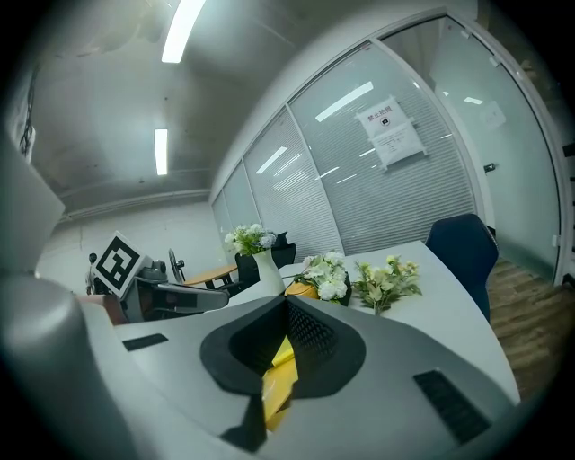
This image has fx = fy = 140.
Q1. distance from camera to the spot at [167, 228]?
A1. 295 centimetres

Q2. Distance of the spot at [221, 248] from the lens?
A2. 357 centimetres

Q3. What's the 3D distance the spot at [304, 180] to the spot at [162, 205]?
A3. 401 centimetres

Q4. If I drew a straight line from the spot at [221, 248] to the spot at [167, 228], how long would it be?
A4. 160 centimetres

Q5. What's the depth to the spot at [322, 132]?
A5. 105 centimetres

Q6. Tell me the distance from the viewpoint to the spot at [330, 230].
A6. 122 centimetres

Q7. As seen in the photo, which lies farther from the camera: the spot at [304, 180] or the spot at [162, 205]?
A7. the spot at [162, 205]

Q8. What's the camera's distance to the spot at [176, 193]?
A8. 286 centimetres

